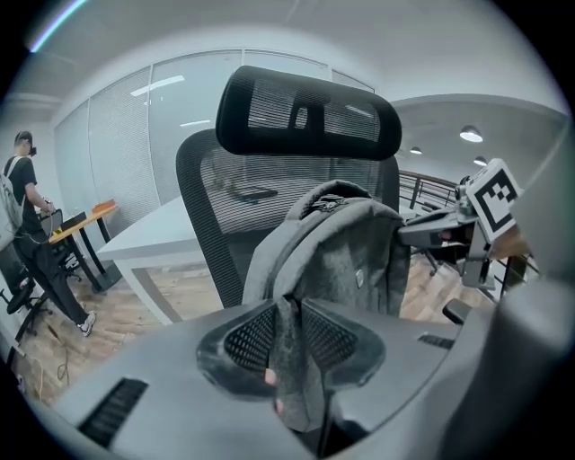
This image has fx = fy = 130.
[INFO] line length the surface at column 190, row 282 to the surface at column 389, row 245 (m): 1.383
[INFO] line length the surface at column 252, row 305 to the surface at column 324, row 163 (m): 0.268
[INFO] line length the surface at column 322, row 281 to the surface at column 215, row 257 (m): 0.175
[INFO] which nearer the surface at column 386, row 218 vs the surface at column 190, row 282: surface at column 386, row 218
